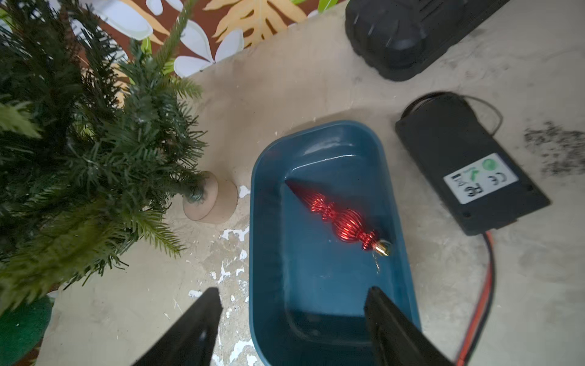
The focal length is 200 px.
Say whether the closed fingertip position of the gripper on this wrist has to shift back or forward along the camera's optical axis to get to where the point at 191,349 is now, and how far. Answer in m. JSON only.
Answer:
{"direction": "back", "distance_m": 0.024}

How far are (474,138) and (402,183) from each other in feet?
0.267

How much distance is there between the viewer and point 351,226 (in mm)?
247

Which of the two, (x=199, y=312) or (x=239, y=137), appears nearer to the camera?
(x=199, y=312)

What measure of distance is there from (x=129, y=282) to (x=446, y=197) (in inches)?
22.04

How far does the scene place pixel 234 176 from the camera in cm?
37.7

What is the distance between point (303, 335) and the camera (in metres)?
0.249

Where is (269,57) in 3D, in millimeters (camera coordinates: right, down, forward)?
(-45, -244, 429)

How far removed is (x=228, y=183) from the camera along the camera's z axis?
35.2cm

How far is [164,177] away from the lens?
18.0cm

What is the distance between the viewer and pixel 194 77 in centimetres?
52.9

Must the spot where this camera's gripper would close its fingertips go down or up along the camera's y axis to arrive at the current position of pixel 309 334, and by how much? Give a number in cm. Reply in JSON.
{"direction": "down", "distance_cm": 12.1}

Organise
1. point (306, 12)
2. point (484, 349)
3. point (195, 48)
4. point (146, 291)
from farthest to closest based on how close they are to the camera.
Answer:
point (195, 48) > point (306, 12) > point (146, 291) > point (484, 349)

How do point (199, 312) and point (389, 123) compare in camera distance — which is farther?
point (389, 123)

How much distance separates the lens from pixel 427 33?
0.234 meters

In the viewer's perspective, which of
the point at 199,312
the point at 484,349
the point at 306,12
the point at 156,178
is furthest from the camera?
the point at 306,12

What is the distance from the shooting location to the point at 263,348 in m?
0.212

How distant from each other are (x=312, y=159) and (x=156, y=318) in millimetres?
376

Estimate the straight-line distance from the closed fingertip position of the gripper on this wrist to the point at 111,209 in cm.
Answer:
14.6

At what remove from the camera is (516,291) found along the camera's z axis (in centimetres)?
19.2

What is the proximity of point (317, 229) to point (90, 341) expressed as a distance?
0.522 m

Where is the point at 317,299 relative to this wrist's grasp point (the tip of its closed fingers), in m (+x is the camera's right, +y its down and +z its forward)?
(0.032, 0.086, 0.163)

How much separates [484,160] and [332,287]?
0.684 feet

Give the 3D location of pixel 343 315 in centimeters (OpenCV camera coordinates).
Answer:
(6.1, 14.6, 24.2)

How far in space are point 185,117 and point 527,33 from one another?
0.400m

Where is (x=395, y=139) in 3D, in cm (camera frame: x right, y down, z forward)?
(14.0, -5.3, 27.6)

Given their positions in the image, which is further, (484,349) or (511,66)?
(511,66)
